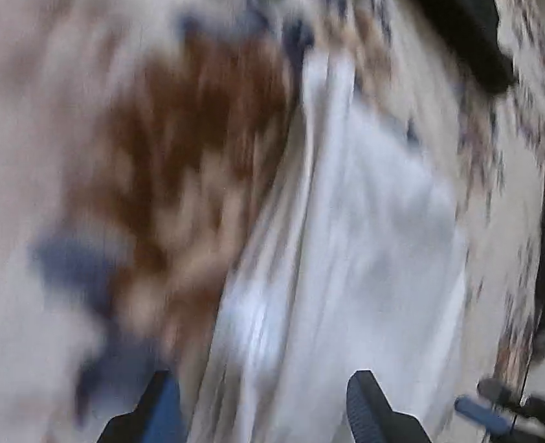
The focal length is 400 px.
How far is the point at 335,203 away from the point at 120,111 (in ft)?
0.346

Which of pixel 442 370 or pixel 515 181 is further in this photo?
pixel 515 181

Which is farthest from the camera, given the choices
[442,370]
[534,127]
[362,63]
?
[534,127]

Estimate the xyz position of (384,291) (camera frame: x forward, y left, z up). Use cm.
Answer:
(22.7, -6.7, -4.0)

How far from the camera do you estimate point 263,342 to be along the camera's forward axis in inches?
6.35

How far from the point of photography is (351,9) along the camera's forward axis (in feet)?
0.803

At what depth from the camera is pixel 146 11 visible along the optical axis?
5.59 inches

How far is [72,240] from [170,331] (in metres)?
0.052

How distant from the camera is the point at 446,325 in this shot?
291mm

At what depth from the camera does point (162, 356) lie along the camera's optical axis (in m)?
0.143

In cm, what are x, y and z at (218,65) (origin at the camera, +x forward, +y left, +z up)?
(16.8, 2.4, 7.0)

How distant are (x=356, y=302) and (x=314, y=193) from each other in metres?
0.065

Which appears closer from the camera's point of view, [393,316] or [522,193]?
[393,316]

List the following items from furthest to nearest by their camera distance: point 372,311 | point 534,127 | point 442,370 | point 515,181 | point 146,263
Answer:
point 534,127
point 515,181
point 442,370
point 372,311
point 146,263

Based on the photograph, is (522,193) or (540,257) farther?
(540,257)

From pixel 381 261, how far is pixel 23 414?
0.635ft

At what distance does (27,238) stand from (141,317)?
0.051 metres

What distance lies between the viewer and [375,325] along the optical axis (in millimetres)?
220

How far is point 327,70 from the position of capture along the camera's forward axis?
0.652 feet

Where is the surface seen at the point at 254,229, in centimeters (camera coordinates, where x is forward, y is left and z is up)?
(17.8, 0.8, -0.4)

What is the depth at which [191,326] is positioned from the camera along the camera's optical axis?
0.152 m

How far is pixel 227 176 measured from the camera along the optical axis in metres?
0.169

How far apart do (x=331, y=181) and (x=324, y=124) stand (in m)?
0.029
